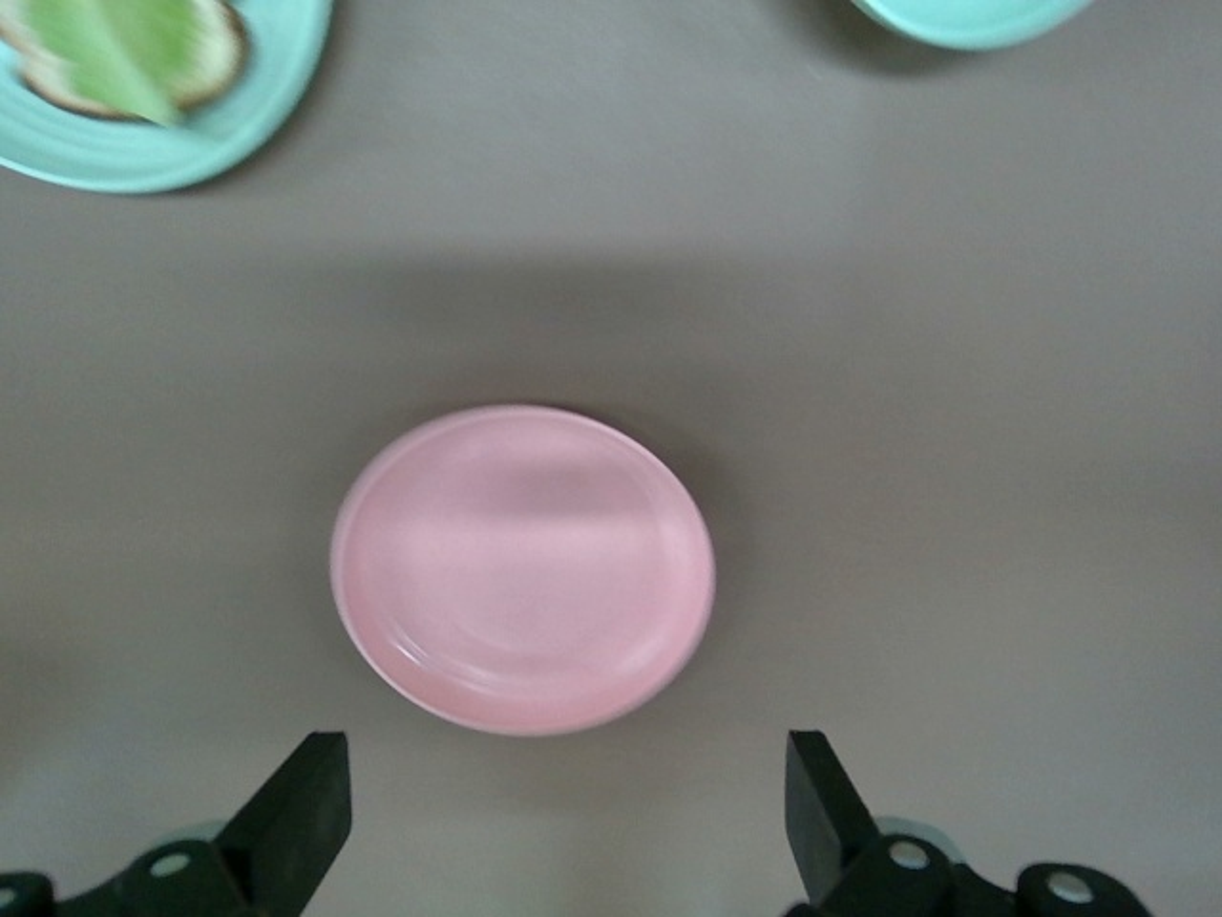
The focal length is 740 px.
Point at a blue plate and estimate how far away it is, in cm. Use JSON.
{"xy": [52, 144], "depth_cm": 30.6}
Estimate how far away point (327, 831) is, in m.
0.14
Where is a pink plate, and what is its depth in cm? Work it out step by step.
Pixel: (524, 558)
Edges: (333, 570), (713, 570)
Span in the image = 713 - 333 = 380 px
Physical span ≈ 19.7 cm
Distance from the camera = focal length × physical span / span in the image = 740 × 19.7 / 380 = 38.4 cm
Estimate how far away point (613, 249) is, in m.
0.35
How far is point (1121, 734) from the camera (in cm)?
48.5
